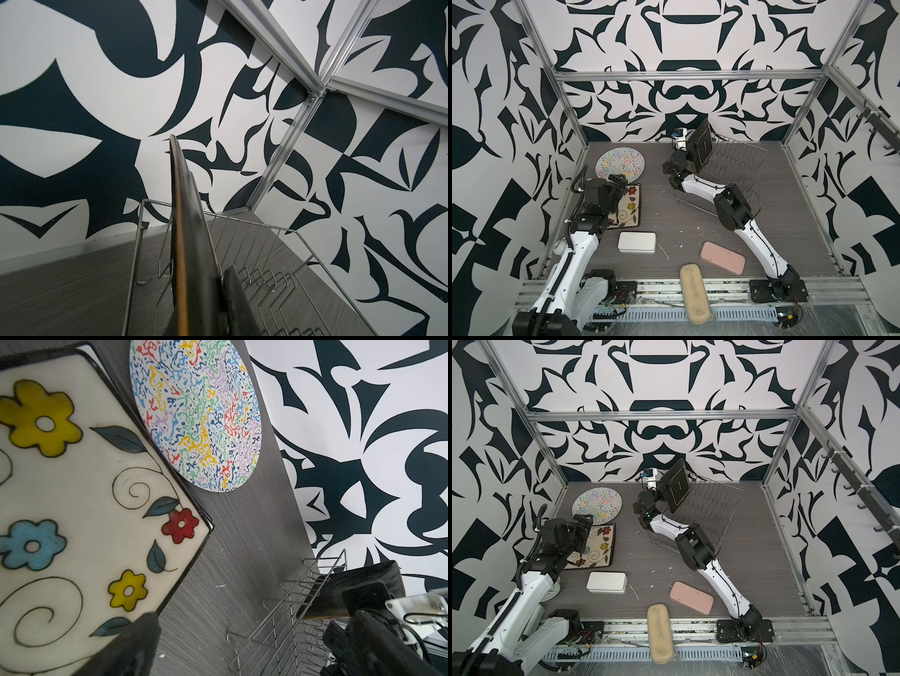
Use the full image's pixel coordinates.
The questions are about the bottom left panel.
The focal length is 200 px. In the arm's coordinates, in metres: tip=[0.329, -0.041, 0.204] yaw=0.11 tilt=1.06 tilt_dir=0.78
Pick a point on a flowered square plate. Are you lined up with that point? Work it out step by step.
Flowered square plate: at (64, 508)
Spot straight below the gripper: (109, 580)
Offset right in the picture ≈ -0.036 m
Offset up in the picture ≈ 0.059 m
Picture right, in the arm's axes = (cos(yaw), sin(yaw)) = (cos(0.11), sin(0.11)) = (0.994, 0.110)
Picture up, in the arm's axes = (-sin(yaw), cos(yaw)) = (-0.110, 0.994)
Move = offset right * picture right + offset up * picture up = -0.036 * (0.994, 0.110) + 0.059 * (-0.110, 0.994) = (-0.042, 0.055) m
Goal = tip + move = (0.329, -0.041) + (-0.042, 0.055) = (0.287, 0.014) m
Distance to move = sqrt((-0.042)^2 + 0.055^2) = 0.069 m
Lined up (within 0.02 m)? 0.069 >= 0.02, so no
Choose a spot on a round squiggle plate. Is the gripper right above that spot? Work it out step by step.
Round squiggle plate: at (197, 411)
Spot straight below the gripper: (109, 580)
Offset right in the picture ≈ 0.108 m
Offset up in the picture ≈ 0.210 m
Picture right, in the arm's axes = (cos(yaw), sin(yaw)) = (cos(0.11), sin(0.11)) = (0.994, 0.110)
Picture up, in the arm's axes = (-sin(yaw), cos(yaw)) = (-0.110, 0.994)
Move = offset right * picture right + offset up * picture up = 0.108 * (0.994, 0.110) + 0.210 * (-0.110, 0.994) = (0.084, 0.221) m
Goal = tip + move = (0.329, -0.041) + (0.084, 0.221) = (0.413, 0.180) m
Distance to move = sqrt(0.084^2 + 0.221^2) = 0.236 m
Lined up (within 0.02 m)? 0.236 >= 0.02, so no
